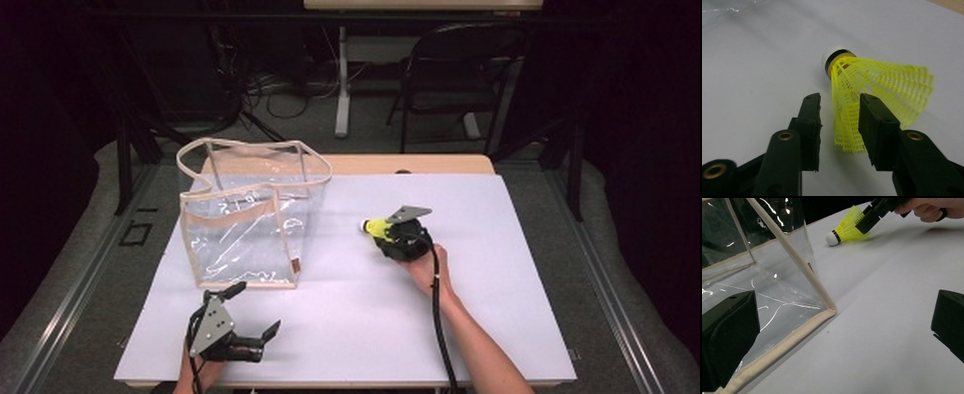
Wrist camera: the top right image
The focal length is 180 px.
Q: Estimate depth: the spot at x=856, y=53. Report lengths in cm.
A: 17.2
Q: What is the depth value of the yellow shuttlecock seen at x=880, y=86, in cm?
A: 12.1
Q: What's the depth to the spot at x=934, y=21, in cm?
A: 20.7
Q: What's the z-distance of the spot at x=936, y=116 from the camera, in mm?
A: 141
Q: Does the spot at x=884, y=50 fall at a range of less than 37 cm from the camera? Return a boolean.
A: true
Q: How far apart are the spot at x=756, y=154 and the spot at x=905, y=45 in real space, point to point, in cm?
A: 16.8
